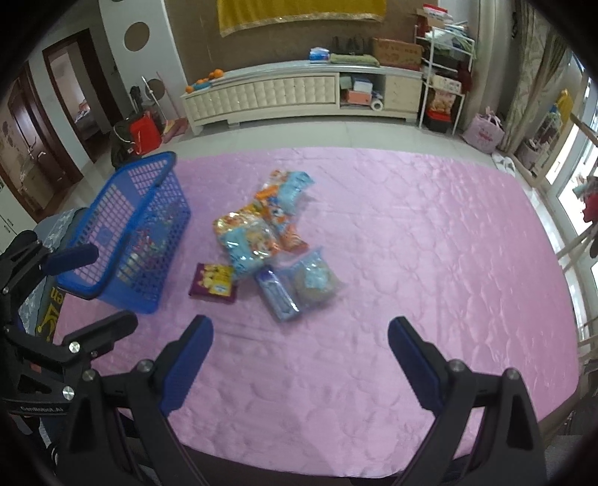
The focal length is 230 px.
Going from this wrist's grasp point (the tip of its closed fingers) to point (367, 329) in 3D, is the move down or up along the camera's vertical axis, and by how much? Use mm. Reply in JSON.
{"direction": "down", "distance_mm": 56}

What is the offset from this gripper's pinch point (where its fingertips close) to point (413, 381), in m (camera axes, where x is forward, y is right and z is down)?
(-0.053, 0.046, 0.016)

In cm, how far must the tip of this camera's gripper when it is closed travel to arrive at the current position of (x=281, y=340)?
15.2

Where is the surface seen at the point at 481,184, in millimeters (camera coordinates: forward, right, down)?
(379, 410, -159)

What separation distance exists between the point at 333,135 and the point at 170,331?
4.479 ft

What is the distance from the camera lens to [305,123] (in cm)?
138.2

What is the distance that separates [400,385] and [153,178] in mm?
506

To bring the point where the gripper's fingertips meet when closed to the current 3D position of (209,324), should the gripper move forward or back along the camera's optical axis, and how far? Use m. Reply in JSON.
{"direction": "back", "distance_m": 0.026}

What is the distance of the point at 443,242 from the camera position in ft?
1.024

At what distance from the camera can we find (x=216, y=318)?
11.20 inches

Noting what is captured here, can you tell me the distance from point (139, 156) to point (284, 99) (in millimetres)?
1290

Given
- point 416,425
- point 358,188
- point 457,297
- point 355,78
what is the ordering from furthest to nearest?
point 355,78 → point 358,188 → point 457,297 → point 416,425

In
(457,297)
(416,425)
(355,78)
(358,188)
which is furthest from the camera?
(355,78)

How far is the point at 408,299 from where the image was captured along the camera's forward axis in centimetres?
27.3

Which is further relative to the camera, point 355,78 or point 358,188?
point 355,78

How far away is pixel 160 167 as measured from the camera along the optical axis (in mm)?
328

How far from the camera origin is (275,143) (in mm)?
1278

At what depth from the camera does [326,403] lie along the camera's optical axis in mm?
218

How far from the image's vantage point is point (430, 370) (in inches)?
2.57

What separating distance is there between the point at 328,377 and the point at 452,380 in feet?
0.664

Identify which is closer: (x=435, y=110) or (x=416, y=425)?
(x=416, y=425)

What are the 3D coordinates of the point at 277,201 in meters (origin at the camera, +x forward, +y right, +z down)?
(0.325, -0.032, -0.077)

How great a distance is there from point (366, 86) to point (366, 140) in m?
0.424

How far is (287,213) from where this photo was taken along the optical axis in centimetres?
36.7

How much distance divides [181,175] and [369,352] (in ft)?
1.739

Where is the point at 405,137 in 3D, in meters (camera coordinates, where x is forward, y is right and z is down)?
(1.238, 0.689, -0.759)

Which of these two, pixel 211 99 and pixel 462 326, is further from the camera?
pixel 211 99
